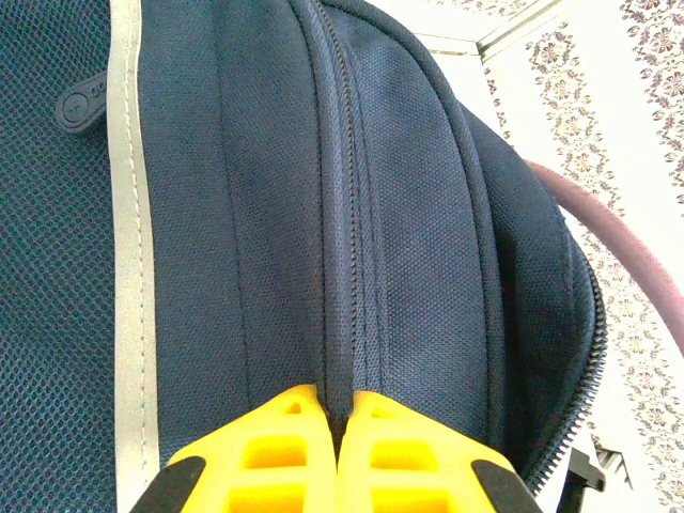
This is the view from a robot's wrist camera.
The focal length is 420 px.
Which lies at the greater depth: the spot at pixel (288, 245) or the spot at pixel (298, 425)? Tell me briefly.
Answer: The spot at pixel (288, 245) is further.
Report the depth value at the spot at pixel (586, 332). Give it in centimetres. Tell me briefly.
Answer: I'd say 11.3 centimeters.
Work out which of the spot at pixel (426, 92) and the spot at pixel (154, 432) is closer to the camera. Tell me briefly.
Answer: The spot at pixel (154, 432) sits closer.
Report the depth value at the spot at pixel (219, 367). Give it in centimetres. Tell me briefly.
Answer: I'd say 11.4 centimeters.
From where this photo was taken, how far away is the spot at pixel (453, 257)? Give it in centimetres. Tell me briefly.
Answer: Estimated at 12.2 centimeters.
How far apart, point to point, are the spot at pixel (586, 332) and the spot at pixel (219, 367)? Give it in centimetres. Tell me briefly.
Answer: Around 10.0 centimeters, point to point.
